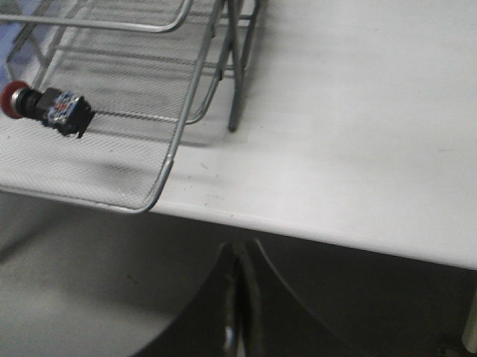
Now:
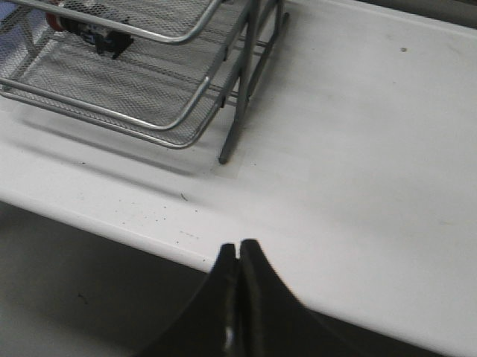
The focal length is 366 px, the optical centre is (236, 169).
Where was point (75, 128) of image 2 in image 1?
[97, 124]
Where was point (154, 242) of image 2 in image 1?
[186, 207]
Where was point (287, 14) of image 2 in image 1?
out of view
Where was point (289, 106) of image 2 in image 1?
[283, 70]
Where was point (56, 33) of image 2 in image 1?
[60, 41]
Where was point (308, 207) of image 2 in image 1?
[314, 155]
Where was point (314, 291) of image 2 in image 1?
[330, 224]
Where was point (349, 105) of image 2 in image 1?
[338, 58]
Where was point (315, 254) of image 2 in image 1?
[327, 194]
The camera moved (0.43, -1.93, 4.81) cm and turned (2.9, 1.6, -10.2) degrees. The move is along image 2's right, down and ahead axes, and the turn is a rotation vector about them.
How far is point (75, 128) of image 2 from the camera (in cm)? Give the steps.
Match in image 1: (97, 124)
Lens distortion: small
With the camera's turn undone = (97, 124) rotated by (-2.9, -1.6, 10.2) degrees = (95, 117)
Disparity in x = 95 - 75 = 20 px
Pixels from centre = 95 - 236 = -141 px
Depth = (focal length * move right - pixels from centre * move ahead) / disparity = (366 * 0.43 - (-141) * 4.81) / 20 = (157.38 - (-678.21)) / 20 = 835.59 / 20 = 41.8 cm
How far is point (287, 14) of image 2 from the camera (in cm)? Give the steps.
Match in image 1: out of view, so can't triangulate
Depth: about 54.8 cm
